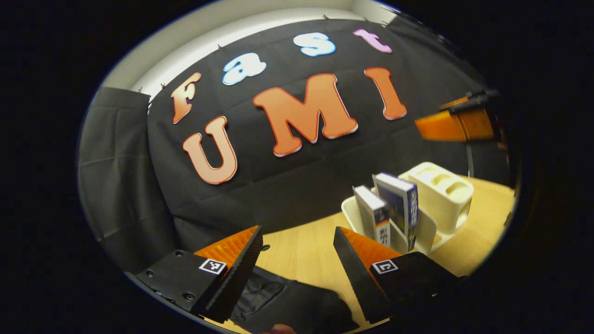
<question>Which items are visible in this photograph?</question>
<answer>Decorative letters, dark cloth, books, a pale holder, gripper fingers</answer>
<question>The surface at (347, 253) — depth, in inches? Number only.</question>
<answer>4.1</answer>
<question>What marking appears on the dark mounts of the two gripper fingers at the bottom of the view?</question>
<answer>Each mount bears a small square black-and-white marker.</answer>
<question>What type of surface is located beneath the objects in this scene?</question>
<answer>A light wooden tabletop</answer>
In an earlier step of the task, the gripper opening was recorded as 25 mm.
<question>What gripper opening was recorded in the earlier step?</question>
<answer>25 mm</answer>
